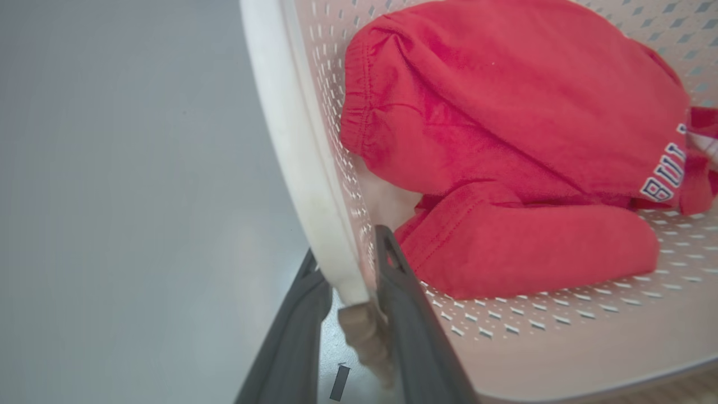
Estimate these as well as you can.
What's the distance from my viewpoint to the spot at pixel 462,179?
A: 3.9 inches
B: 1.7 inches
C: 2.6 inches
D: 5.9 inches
D
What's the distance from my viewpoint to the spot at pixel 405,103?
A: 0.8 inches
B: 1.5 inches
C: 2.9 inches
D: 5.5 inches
D
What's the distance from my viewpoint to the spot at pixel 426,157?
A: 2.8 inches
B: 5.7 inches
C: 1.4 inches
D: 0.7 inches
B
